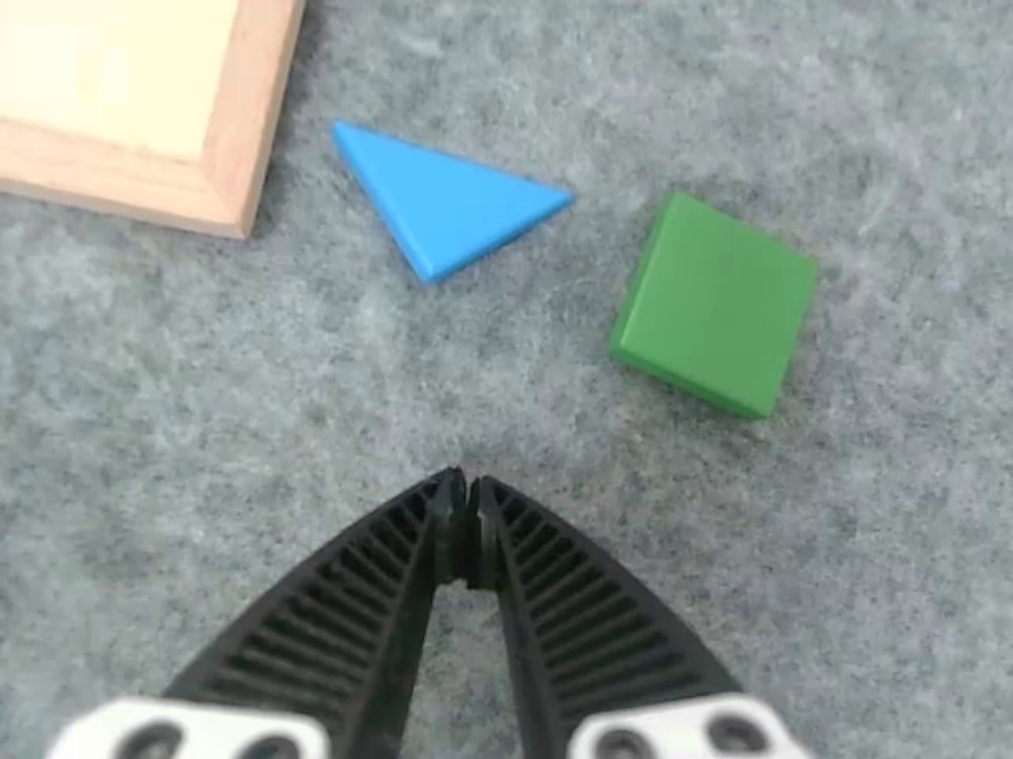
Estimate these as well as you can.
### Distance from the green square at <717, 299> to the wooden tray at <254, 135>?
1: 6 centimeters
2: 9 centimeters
2

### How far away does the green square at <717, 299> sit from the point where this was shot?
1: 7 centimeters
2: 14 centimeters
2

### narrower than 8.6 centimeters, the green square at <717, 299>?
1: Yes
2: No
1

